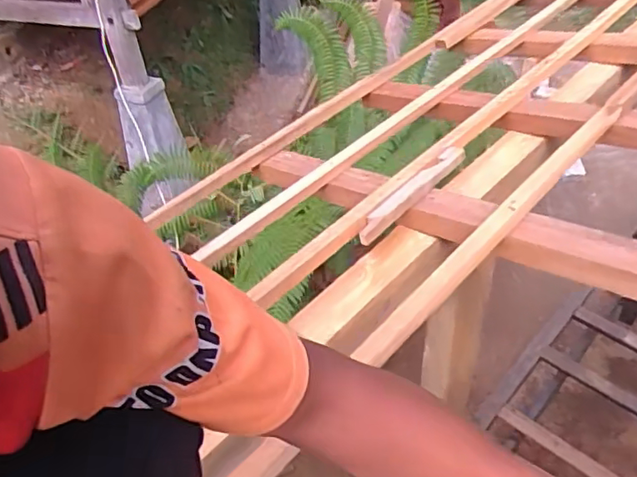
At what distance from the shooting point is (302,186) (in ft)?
3.318

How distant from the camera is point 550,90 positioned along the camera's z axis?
1.230 meters

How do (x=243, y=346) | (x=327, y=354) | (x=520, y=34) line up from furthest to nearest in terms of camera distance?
(x=520, y=34)
(x=327, y=354)
(x=243, y=346)

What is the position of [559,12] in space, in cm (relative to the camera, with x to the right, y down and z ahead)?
(65.9, -61.5, 154.5)

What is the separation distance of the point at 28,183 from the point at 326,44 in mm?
2385

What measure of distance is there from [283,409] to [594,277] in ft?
1.759

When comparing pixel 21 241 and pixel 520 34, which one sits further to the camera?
pixel 520 34

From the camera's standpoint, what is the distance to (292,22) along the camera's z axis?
2346mm

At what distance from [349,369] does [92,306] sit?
0.742ft

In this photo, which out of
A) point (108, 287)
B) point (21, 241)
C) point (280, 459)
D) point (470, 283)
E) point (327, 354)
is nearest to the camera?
point (21, 241)

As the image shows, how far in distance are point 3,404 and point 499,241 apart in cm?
67.8

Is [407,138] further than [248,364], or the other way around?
[407,138]

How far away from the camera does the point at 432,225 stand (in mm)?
907

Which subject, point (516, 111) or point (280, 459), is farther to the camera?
point (516, 111)

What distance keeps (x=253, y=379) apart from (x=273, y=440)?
27.0cm

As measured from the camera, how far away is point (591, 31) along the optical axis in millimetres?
1267

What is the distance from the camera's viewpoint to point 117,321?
0.257 meters

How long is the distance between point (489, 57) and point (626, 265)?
781 mm

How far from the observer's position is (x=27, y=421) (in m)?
0.245

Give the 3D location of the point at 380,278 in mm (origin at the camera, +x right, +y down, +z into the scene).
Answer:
(97, 63, 881)

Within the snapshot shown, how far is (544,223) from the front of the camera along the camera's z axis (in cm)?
81.9

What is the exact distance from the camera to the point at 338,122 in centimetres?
264.8

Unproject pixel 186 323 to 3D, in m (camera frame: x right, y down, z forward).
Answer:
(-0.068, 0.043, 0.289)
